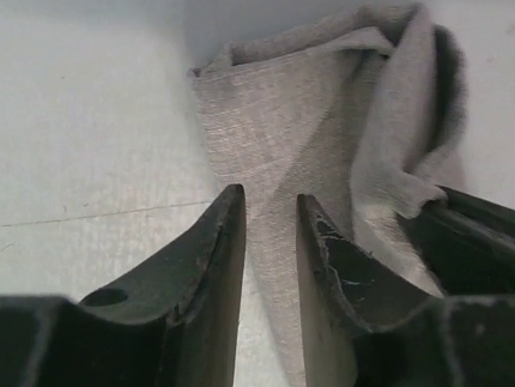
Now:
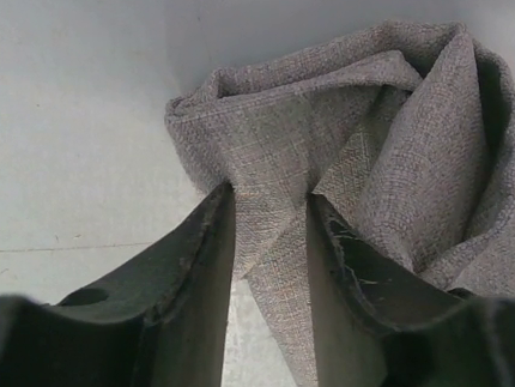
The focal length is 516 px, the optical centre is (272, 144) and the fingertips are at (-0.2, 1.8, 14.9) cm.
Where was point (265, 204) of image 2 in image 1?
[270, 154]
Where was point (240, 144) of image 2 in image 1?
[257, 99]
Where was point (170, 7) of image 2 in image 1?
out of view
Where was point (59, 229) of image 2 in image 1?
[68, 199]
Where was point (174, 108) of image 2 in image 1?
[196, 74]
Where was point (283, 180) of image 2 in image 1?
[286, 129]
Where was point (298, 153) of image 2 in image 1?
[300, 106]
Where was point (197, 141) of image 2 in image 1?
[217, 99]
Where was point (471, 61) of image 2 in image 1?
[431, 29]
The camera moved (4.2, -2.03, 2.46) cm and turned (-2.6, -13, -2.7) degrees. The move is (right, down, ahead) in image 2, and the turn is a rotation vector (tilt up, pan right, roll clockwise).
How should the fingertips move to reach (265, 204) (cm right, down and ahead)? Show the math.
In image 1: (270, 154)
Lens distortion: small
Corrected for the turn = (270, 154) rotated by (2.6, 13, 2.7) degrees = (389, 133)
Shift in x = 389 - 265 = 124 px
Pixels from centre = 389 - 272 = 117 px
Depth = (focal length * move right - pixels from centre * move ahead) / shift = (516 * 4.2 - 117 * 2.46) / 124 = (2167.2 - 287.82) / 124 = 1879.38 / 124 = 15.2 cm
Right of the camera = (x - centre x) * depth / focal length = (265 - 272) * 15.2 / 516 = -0.2 cm
Down from the camera = (y - centre y) * depth / focal length = (204 - 144) * 15.2 / 516 = 1.8 cm
Offset = (right, down, depth) - fingertips = (-0.2, 1.8, 15.2) - (-0.2, 1.8, 14.9) = (0.0, 0.0, 0.3) cm
If I closed now, would that point be between the fingertips? yes
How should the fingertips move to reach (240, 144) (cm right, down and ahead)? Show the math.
In image 1: (257, 99)
Lens distortion: small
Corrected for the turn = (257, 99) rotated by (2.6, 13, 2.7) degrees = (378, 76)
Shift in x = 378 - 240 = 138 px
Pixels from centre = 378 - 272 = 106 px
Depth = (focal length * move right - pixels from centre * move ahead) / shift = (516 * 4.2 - 106 * 2.46) / 138 = (2167.2 - 260.76) / 138 = 1906.44 / 138 = 13.8 cm
Right of the camera = (x - centre x) * depth / focal length = (240 - 272) * 13.8 / 516 = -0.9 cm
Down from the camera = (y - centre y) * depth / focal length = (144 - 144) * 13.8 / 516 = 0.0 cm
Offset = (right, down, depth) - fingertips = (-0.9, 0.0, 13.8) - (-0.2, 1.8, 14.9) = (-0.7, -1.8, -1.1) cm
If I closed now, would that point be between the fingertips? no
